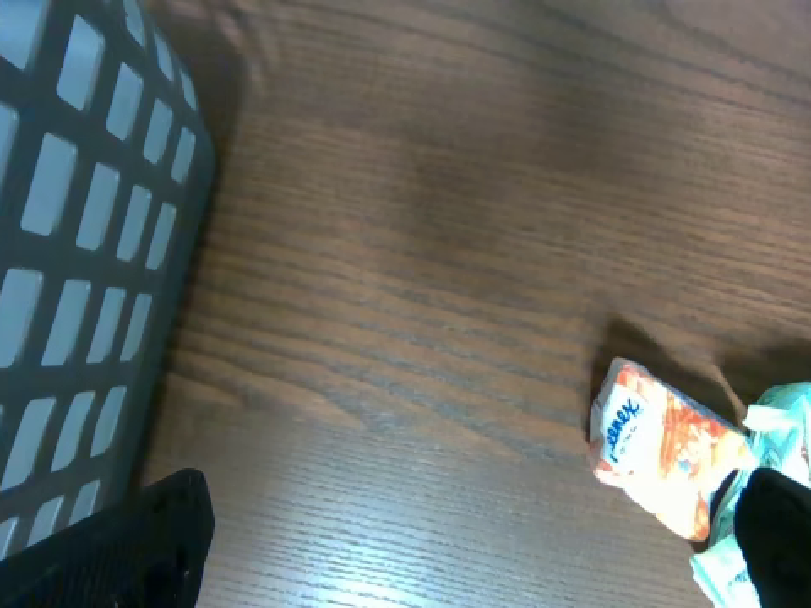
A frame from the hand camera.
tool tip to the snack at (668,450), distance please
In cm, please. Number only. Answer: 14.8
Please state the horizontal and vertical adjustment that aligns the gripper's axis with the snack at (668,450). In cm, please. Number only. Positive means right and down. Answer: [7.9, 7.6]
